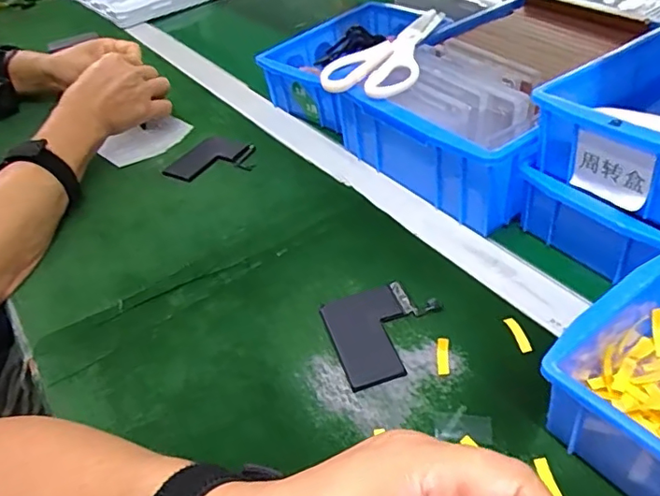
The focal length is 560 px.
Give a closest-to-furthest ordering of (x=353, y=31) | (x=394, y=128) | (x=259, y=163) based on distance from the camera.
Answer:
(x=394, y=128) → (x=259, y=163) → (x=353, y=31)

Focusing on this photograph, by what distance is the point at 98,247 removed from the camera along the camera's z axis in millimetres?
501

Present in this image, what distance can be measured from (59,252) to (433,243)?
1.083 feet

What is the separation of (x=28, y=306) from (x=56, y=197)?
11.3cm

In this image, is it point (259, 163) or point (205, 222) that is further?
point (259, 163)

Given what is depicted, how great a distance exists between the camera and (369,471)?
19.2cm

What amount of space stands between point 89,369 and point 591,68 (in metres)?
0.419

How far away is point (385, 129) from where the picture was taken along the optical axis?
0.498m

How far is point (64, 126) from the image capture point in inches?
22.07

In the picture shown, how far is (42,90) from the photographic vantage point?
73.8 cm

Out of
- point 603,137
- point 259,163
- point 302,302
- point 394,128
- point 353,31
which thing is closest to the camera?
point 603,137

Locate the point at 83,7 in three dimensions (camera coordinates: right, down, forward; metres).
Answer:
(-0.474, -0.463, 1.074)

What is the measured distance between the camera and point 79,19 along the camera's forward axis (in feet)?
3.607

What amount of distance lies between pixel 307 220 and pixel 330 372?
162mm

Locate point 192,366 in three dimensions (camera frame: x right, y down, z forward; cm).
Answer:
(-9.6, 8.2, 38.8)

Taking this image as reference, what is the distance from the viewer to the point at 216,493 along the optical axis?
21.7 centimetres

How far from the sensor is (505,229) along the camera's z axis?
0.466 m

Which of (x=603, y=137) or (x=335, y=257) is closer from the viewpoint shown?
(x=603, y=137)

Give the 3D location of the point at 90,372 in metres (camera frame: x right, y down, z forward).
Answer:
(-0.170, 0.089, 0.396)

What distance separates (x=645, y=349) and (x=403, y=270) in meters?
0.170

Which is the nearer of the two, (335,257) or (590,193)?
(590,193)

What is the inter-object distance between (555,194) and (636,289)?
0.112 metres

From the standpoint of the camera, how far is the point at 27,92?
74.5 cm
